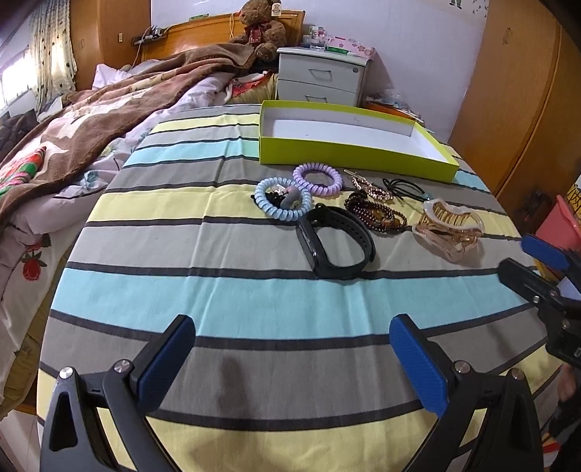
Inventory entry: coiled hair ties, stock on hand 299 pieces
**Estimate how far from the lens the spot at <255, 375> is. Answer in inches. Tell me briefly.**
Maybe 4.7 inches.

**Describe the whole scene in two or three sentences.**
A table with a striped cover stands in a bedroom, with coiled hair ties, bracelets, a hair clip and an open box laid out on it. A bed with a brown blanket is on the left, and a teddy bear sits near a grey-white drawer cabinet at the back. Black gripper fingers with blue pads reach in from the bottom, and part of another robot arm shows on the right.

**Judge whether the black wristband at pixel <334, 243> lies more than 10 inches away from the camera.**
Nope.

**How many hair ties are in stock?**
299 pieces

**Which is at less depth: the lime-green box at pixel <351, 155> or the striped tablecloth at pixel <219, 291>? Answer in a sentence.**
The striped tablecloth is closest.

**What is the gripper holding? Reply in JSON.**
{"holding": null}

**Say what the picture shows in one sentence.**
A robot gripper with blue pads reaches over a striped table holding hair ties, bracelets and a shallow box in a bedroom.

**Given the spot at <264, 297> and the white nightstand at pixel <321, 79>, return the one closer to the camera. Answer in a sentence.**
The spot at <264, 297> is nearer the lens.

